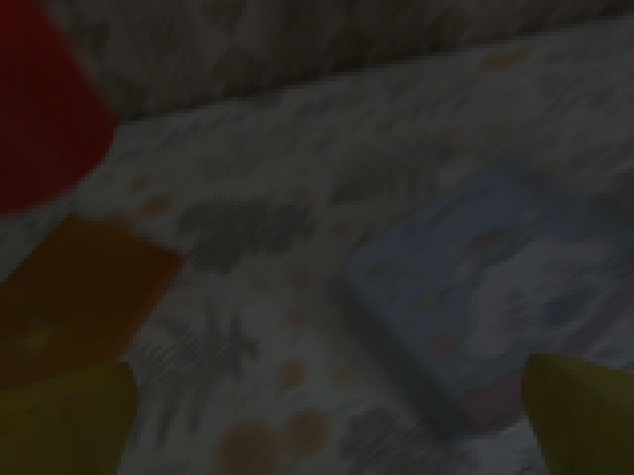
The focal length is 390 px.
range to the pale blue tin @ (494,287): 23.3 centimeters
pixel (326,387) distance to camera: 27.4 centimeters
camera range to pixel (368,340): 27.7 centimeters
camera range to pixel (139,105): 45.9 centimeters
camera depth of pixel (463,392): 19.9 centimeters
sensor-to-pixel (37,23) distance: 13.4 centimeters
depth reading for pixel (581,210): 26.4 centimeters
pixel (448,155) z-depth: 40.6 centimeters
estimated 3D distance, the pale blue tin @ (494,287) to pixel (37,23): 25.1 centimeters
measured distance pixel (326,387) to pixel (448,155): 26.8 centimeters
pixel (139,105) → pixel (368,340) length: 38.8 centimeters
